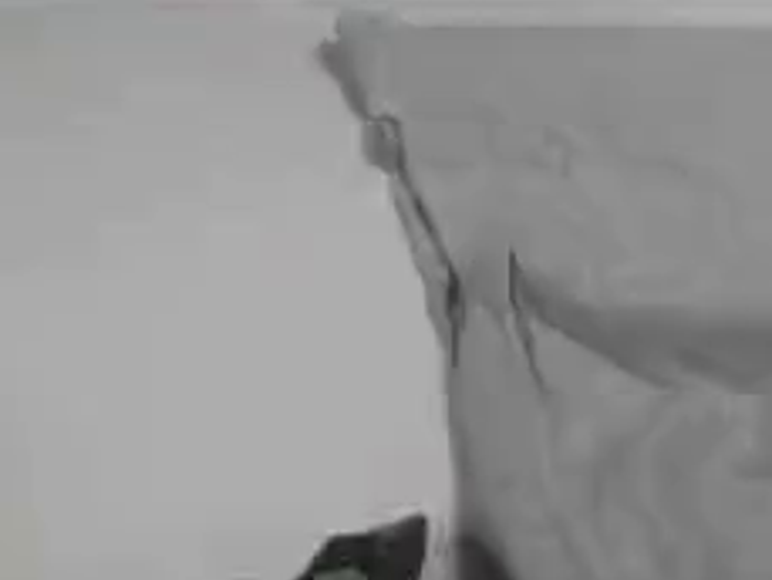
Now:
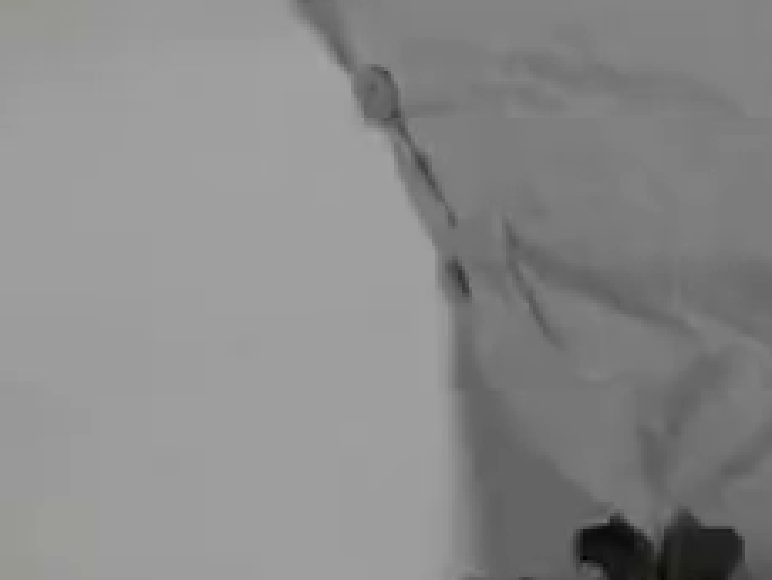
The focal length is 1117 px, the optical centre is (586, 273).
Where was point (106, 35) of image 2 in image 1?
[84, 206]
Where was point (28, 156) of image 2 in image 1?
out of view
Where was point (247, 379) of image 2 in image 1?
out of view
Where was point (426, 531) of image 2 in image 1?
out of view
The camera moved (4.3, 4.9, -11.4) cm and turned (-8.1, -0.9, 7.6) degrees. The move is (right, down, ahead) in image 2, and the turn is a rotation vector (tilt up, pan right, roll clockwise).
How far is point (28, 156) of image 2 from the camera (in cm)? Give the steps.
Same point in image 1: out of view, so can't triangulate
Depth ≈ 37.9 cm
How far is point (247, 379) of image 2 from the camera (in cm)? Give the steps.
Same point in image 1: out of view, so can't triangulate
Depth ≈ 28.8 cm
